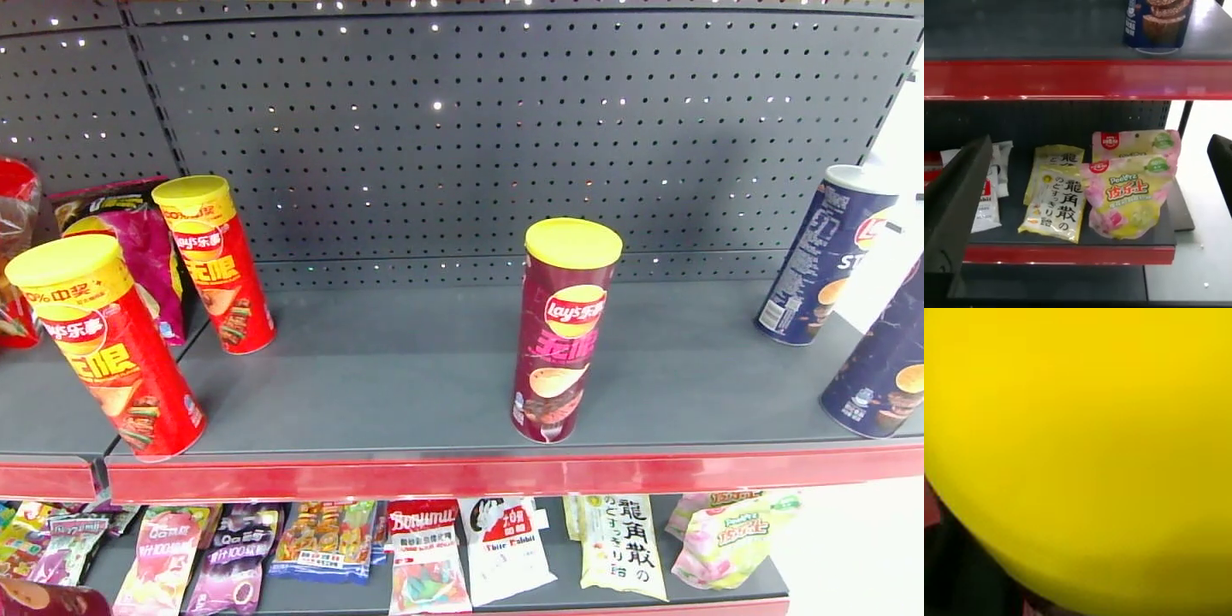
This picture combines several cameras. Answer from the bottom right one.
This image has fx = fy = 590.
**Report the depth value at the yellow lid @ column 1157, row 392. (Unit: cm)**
Around 7 centimeters.

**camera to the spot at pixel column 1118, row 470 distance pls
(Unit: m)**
Around 0.07 meters.

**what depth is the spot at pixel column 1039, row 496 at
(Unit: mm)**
Around 69 millimeters.

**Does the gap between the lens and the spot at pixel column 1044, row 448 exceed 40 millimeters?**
Yes.

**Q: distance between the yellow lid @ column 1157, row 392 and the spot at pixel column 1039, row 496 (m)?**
Around 0.02 meters.

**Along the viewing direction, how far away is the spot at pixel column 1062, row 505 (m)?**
Around 0.07 meters.

